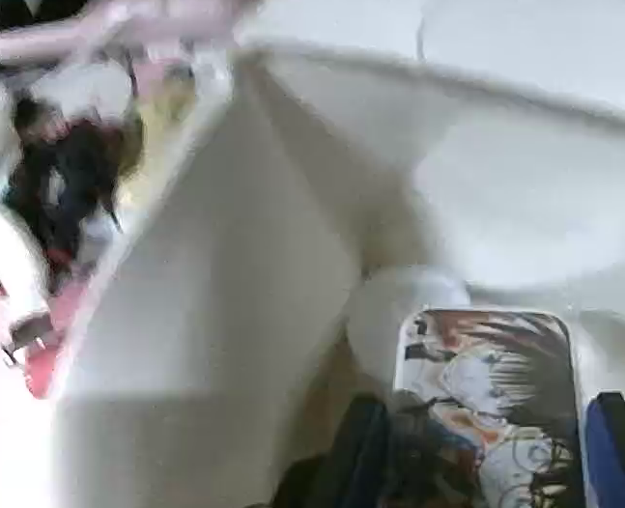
The depth at the spot at pixel (x=421, y=497) is 4.4 inches.
distance from the spot at pixel (x=598, y=465) to the spot at pixel (x=514, y=89) is roughly 2.7 inches
The camera sees the spot at pixel (x=373, y=294) at a depth of 7.2 inches.
The distance from the camera to the spot at pixel (x=514, y=89) comes out to 3.8 inches.
In this image, the depth of the spot at pixel (x=318, y=321) is roughly 6.8 inches.
The distance of the spot at pixel (x=168, y=182) from the spot at pixel (x=148, y=427) is about 2.0 inches.
